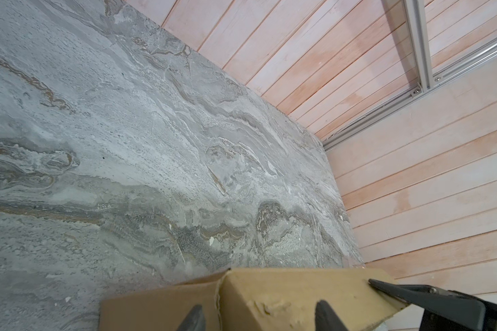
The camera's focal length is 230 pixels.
How far are the fingers' ends from the cardboard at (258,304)? (Unit: centimetres) Tell me briefly.
0.8 cm away.
